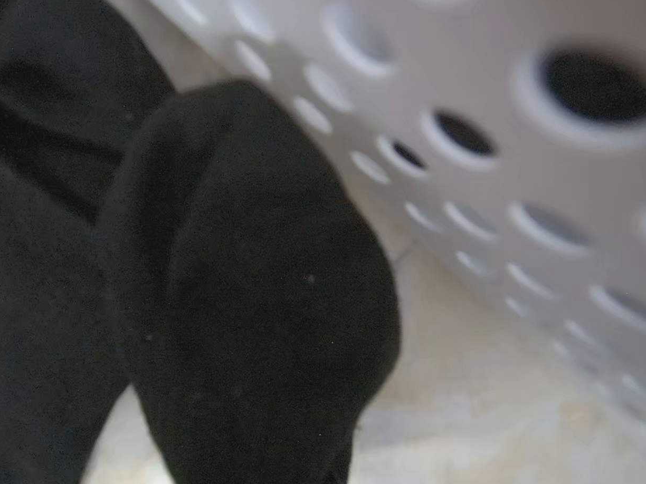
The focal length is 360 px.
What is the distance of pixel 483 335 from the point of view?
10.9cm

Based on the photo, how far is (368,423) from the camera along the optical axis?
0.104 meters

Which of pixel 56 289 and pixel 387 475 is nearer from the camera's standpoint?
pixel 56 289

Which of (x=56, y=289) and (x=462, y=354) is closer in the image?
(x=56, y=289)

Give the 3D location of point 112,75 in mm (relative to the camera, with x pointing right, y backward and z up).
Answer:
(-49, -78, 36)

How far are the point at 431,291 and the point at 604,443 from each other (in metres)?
0.071

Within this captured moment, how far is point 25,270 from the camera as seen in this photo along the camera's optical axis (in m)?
0.076

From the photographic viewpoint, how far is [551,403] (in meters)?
0.116

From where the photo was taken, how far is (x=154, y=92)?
0.266 feet

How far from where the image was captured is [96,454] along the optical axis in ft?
0.284

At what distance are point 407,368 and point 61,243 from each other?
97 mm

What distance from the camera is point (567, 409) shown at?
11.7 centimetres

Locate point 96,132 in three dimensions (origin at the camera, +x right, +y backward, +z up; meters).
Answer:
(-0.054, -0.078, 0.024)

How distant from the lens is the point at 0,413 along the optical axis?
0.076 metres

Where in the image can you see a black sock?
(244,259)
